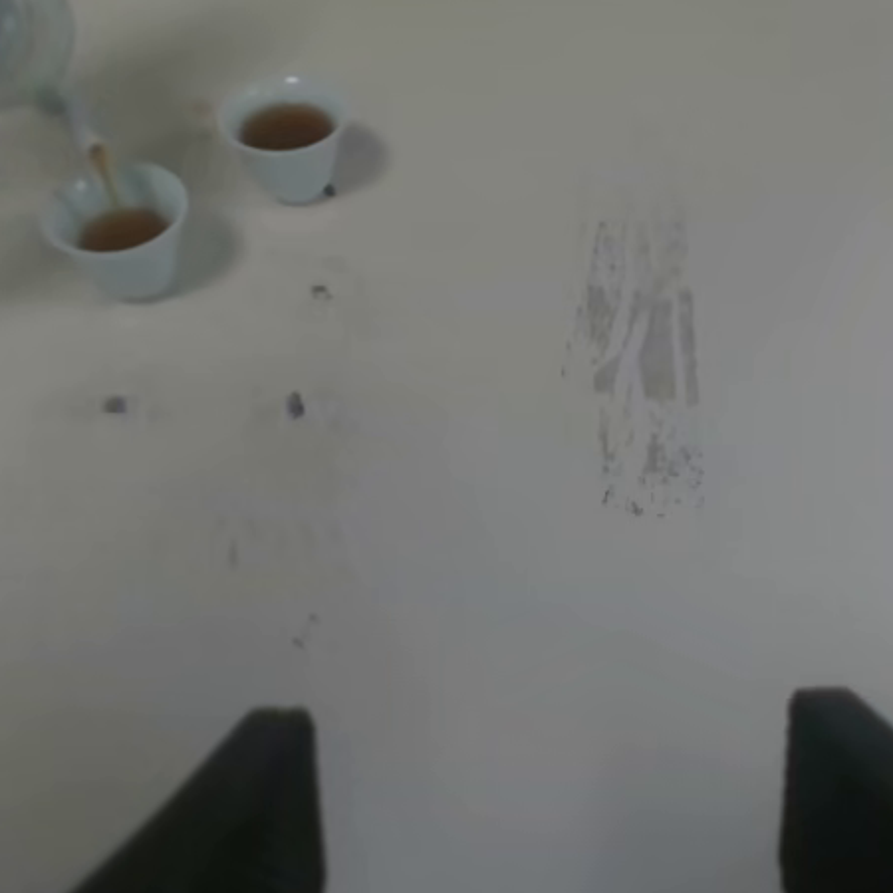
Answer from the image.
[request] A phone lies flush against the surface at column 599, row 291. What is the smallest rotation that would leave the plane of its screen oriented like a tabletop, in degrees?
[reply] 0°
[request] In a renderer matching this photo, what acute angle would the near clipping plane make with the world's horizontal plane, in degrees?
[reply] 39°
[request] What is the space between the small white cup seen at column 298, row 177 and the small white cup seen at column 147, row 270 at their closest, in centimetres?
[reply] 3.4cm
